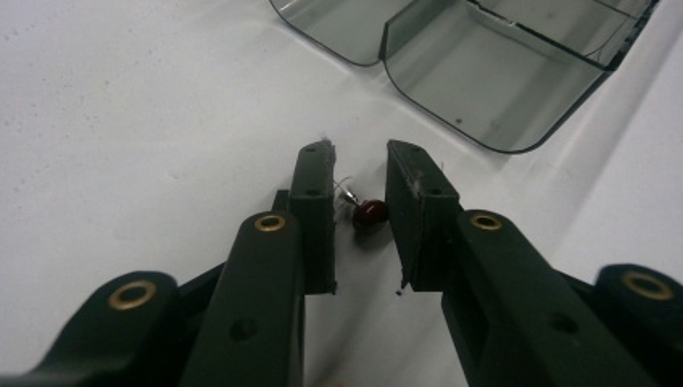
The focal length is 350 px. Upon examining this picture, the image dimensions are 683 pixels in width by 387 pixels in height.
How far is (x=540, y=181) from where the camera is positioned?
0.120 metres

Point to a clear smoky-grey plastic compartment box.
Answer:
(490,89)

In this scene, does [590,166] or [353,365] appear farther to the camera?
[590,166]

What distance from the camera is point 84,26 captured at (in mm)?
142

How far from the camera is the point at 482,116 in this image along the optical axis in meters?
0.130

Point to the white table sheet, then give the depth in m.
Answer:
(121, 121), 0.122 m

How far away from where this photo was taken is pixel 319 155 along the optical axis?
0.309 ft

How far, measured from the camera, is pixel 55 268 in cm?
9.8

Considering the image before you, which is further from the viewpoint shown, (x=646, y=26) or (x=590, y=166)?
(x=646, y=26)

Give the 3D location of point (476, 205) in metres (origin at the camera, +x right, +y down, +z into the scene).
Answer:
(0.044, 0.004, 0.114)

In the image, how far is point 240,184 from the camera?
113mm

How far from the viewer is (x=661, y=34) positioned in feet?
0.525

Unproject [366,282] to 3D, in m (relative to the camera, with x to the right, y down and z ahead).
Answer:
(0.007, 0.026, 0.101)

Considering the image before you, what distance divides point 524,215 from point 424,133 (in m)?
0.043

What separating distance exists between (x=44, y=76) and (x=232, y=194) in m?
0.090

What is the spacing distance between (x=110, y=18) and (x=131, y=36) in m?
0.015

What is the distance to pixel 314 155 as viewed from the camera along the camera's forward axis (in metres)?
0.094

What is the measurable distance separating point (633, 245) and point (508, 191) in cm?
4.2

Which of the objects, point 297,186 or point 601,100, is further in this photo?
point 601,100
